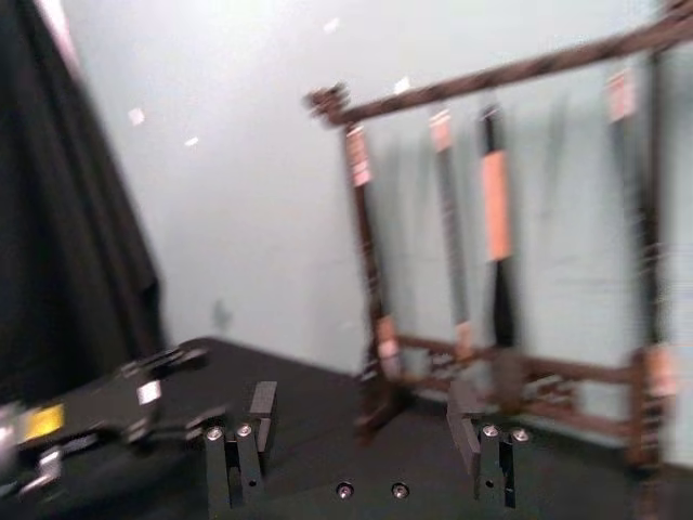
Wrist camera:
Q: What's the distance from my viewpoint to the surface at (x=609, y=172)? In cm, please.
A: ~33.0 cm
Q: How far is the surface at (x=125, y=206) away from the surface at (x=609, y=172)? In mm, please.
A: ~894 mm
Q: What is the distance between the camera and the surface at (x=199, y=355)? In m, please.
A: ~0.392 m
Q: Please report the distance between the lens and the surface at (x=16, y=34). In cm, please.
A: ~81.9 cm
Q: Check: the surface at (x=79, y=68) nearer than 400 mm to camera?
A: no
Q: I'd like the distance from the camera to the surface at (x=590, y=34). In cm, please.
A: ~31.7 cm
